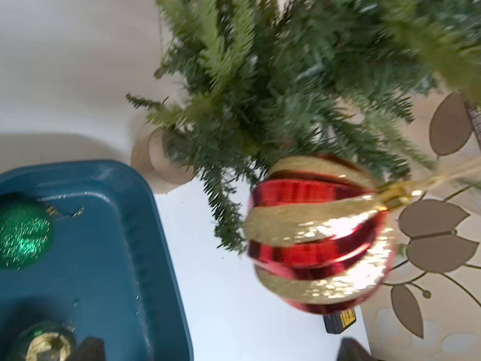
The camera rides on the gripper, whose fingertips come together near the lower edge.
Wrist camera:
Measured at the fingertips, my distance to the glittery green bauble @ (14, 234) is 0.234 m.
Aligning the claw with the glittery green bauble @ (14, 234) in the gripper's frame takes 0.172 m left and 0.063 m down.
